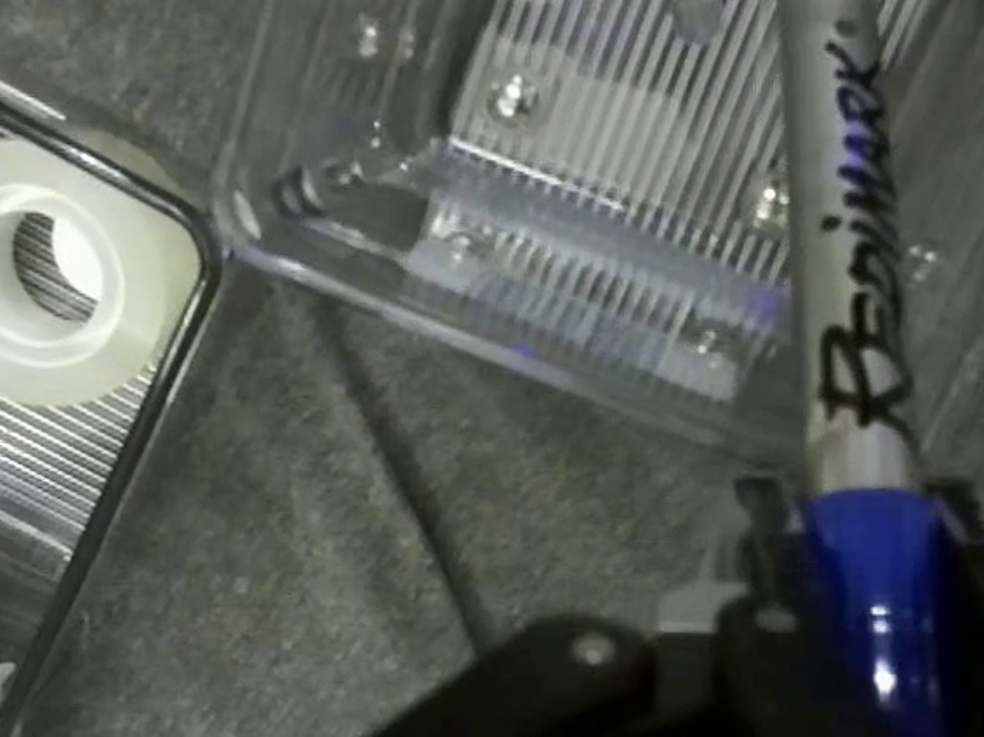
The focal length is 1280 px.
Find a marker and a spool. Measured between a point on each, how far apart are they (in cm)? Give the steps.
Marker: pixel (871, 522), depth: about 15.1 cm
Spool: pixel (46, 360), depth: about 26.4 cm
Gap in the image plane: about 15.2 cm
Depth gap = 26.4 - 15.1 = 11.3 cm
Straight-line distance = sqrt(gap in the image plane^2 + depth gap^2) = sqrt(15.2^2 + 11.3^2) = 18.9 cm
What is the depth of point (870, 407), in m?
0.16
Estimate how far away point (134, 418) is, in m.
0.27
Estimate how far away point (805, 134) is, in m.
0.18
